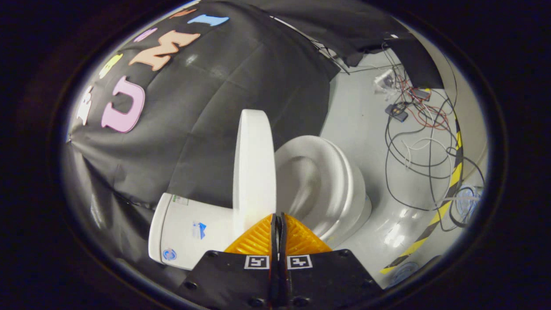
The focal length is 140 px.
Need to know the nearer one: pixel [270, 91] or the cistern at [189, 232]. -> the cistern at [189, 232]
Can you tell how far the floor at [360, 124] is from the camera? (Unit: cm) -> 64.8cm
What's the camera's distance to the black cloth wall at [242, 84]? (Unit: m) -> 0.587m
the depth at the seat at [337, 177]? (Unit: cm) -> 22.2cm
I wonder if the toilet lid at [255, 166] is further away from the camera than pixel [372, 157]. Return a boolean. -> false
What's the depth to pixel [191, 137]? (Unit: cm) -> 56.0cm
